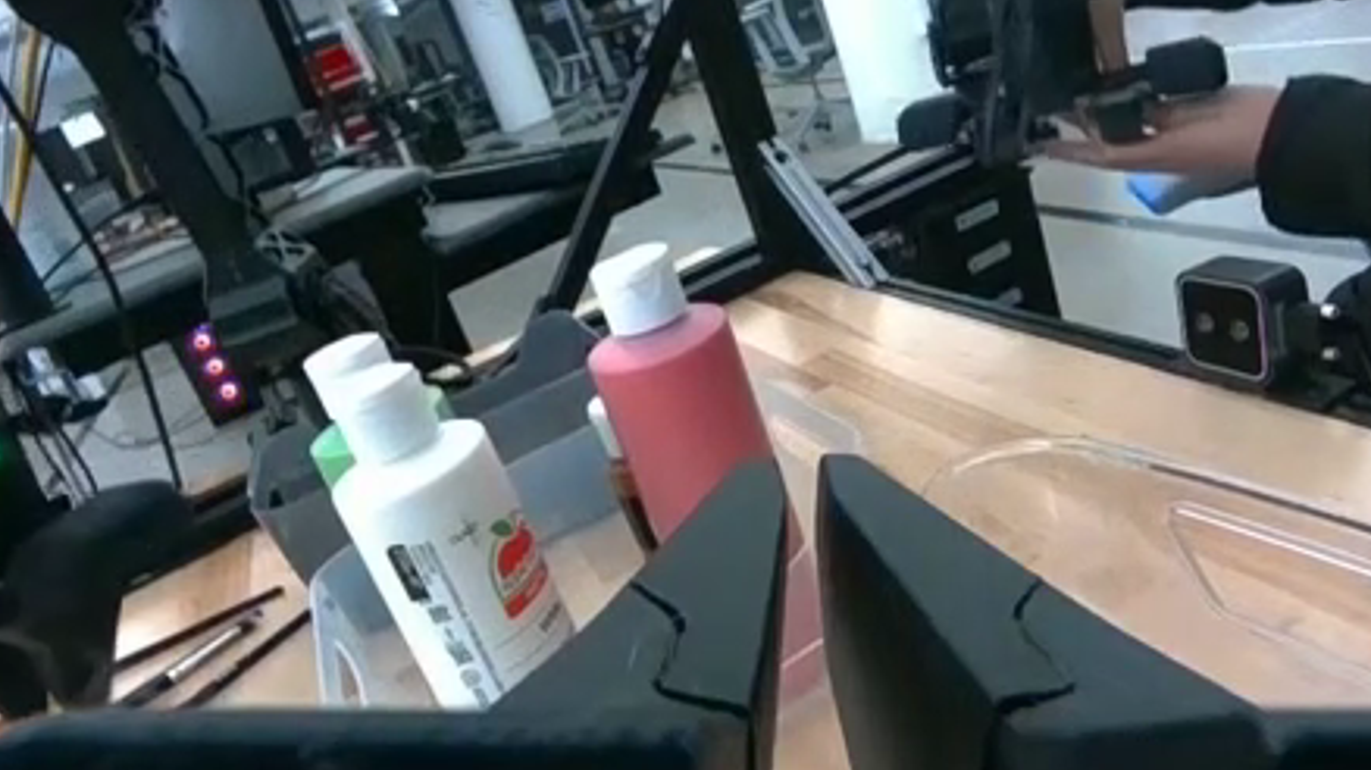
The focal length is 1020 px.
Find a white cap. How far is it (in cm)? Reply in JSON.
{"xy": [380, 405], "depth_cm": 29.3}
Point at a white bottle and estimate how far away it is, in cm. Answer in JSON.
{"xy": [430, 508], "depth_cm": 31.4}
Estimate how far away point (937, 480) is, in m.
0.47
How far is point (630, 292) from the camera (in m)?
0.35
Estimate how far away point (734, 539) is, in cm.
8.2
